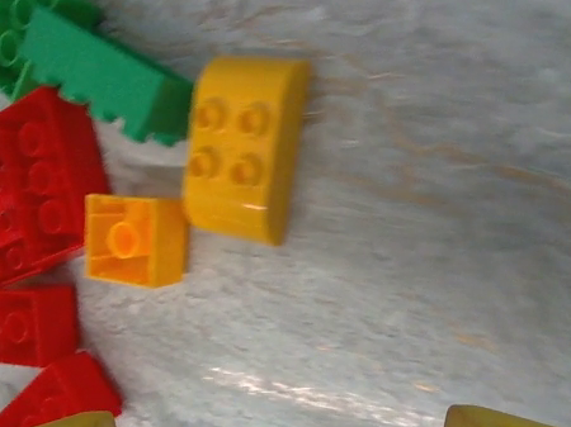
- farthest of the spot at (8,273) and the spot at (301,347): The spot at (8,273)
- the spot at (423,165)–the spot at (8,273) distance: 17.2 cm
- depth reading for the spot at (213,126): 15.8 cm
- the spot at (357,418) observed depth: 16.5 cm
- front-most of the spot at (423,165), the spot at (471,409): The spot at (471,409)
